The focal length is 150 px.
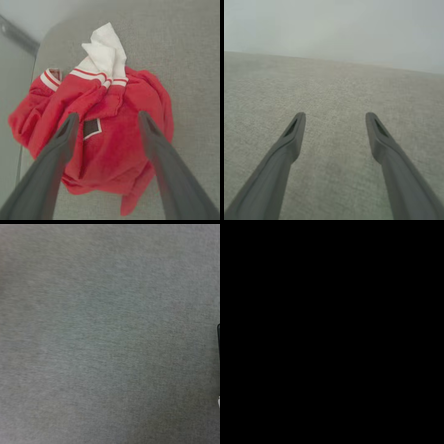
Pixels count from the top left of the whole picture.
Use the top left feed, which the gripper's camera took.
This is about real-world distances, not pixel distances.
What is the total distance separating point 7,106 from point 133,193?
0.49 metres

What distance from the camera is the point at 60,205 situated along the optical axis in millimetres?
221

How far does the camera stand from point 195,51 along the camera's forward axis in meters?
0.22

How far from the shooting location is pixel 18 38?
0.53 metres

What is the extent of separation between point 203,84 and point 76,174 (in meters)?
0.20

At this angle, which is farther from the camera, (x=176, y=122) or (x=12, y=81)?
(x=12, y=81)

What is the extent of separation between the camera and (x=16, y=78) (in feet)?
1.73

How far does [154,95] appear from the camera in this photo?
0.618 ft

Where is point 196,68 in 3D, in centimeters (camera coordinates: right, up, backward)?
(12.9, 6.2, -21.3)

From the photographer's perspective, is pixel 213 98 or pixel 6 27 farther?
pixel 6 27

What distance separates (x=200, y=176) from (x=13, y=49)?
2.074 ft

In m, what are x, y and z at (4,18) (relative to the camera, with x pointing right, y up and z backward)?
(-0.336, 0.293, -0.462)

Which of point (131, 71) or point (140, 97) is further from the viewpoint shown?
point (131, 71)

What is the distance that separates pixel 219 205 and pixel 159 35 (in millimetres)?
259

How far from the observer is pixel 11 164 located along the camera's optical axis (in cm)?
50.1

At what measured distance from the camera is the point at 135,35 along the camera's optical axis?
272 millimetres

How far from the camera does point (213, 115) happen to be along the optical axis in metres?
0.18
